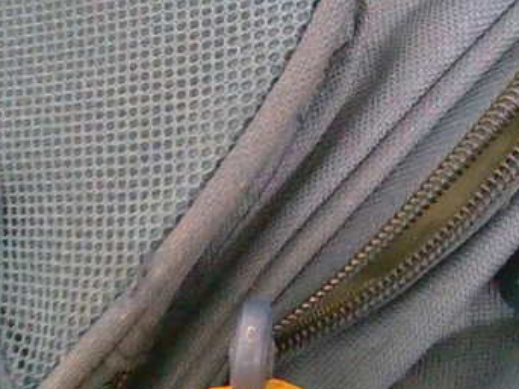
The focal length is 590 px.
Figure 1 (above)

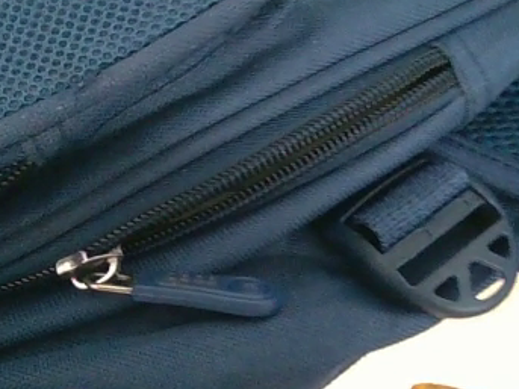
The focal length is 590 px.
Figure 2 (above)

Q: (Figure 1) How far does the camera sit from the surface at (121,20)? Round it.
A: 0.10 metres.
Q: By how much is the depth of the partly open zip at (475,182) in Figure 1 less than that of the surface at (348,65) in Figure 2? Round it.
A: 0.03 metres.
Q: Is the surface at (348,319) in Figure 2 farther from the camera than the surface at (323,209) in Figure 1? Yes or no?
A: Yes.
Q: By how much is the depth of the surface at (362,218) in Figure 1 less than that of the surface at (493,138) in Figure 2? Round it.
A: 0.05 metres.
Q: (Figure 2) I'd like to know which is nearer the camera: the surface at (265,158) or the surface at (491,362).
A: The surface at (265,158).
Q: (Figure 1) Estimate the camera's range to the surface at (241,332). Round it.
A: 0.08 metres.
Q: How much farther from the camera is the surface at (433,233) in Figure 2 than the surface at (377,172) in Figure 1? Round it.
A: 0.04 metres.
